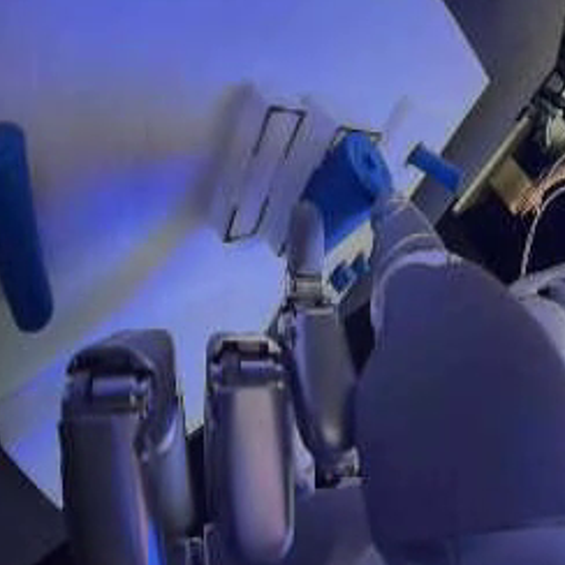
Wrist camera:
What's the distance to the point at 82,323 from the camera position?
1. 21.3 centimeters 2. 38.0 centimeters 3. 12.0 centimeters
3

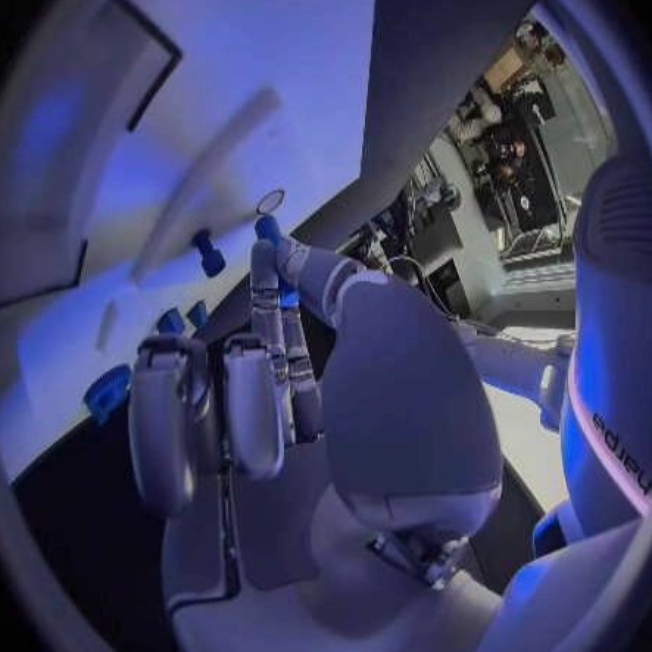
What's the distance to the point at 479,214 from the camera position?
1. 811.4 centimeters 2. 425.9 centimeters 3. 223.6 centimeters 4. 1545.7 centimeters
3

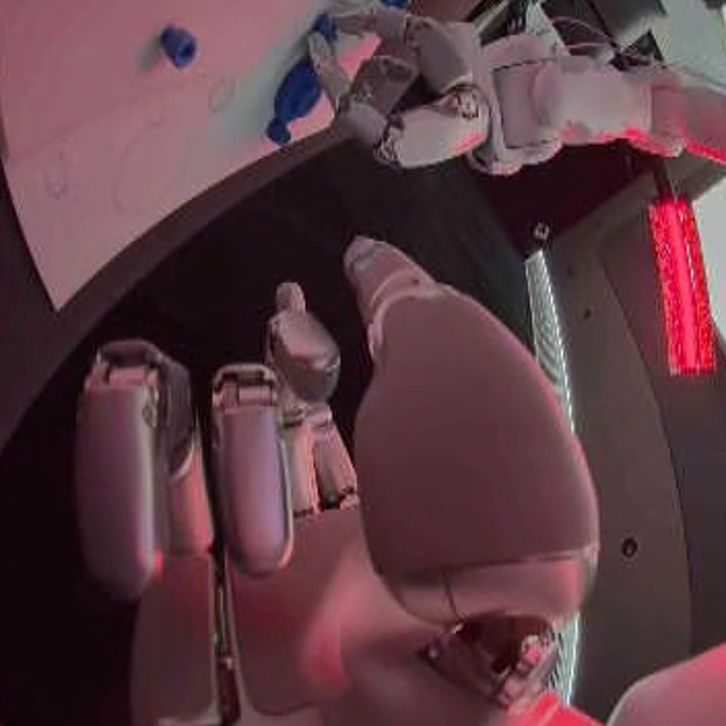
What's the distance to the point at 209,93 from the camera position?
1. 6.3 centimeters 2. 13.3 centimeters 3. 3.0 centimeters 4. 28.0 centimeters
2

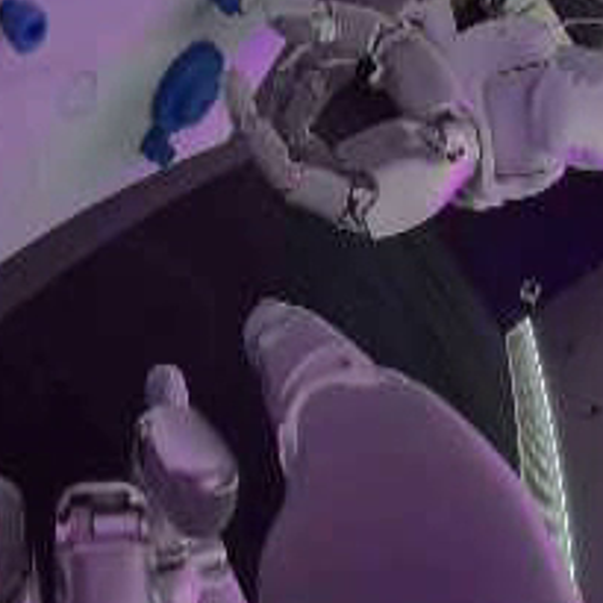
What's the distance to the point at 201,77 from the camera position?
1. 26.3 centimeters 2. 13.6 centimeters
1

